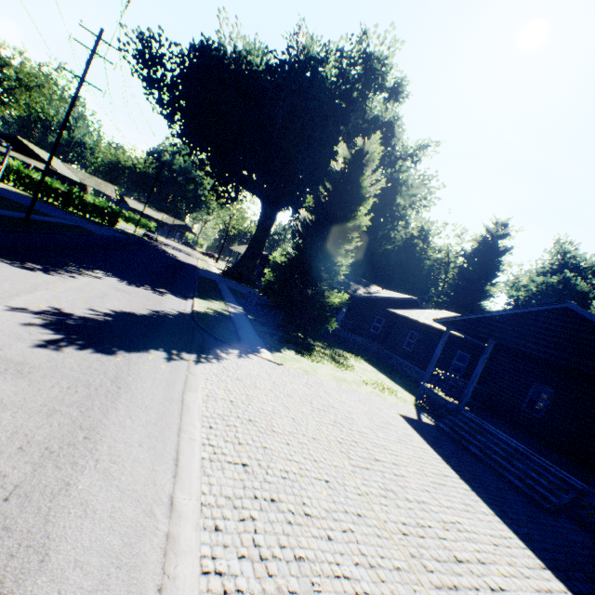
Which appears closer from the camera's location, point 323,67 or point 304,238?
point 304,238

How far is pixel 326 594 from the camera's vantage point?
3.41 meters

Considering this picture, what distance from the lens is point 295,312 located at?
64.7ft

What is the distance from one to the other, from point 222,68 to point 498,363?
3886 cm

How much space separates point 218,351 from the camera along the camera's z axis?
395 inches

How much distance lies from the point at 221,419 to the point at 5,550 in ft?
11.8

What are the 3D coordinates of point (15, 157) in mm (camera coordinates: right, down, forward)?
(-40901, -20282, 43125)

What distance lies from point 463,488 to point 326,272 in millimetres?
13215

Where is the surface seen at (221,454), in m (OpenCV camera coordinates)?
(-1.28, 2.65, 5.03)

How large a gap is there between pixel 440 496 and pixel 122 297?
1206 centimetres

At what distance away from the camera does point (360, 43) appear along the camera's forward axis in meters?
39.0

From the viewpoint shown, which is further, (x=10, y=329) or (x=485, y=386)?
(x=485, y=386)

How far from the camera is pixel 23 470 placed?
3.34 m

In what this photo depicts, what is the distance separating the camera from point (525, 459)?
1061cm

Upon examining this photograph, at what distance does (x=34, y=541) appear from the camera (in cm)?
275

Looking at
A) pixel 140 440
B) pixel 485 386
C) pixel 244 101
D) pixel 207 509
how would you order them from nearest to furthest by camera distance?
pixel 207 509
pixel 140 440
pixel 485 386
pixel 244 101

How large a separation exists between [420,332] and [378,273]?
2636 cm

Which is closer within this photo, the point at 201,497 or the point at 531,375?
the point at 201,497

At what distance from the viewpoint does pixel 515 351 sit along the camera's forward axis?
14.3 m

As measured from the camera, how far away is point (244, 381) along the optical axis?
332 inches

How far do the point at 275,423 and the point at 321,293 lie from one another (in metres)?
14.4

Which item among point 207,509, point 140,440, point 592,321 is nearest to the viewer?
point 207,509

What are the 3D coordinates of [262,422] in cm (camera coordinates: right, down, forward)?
(-77, 277, 660)
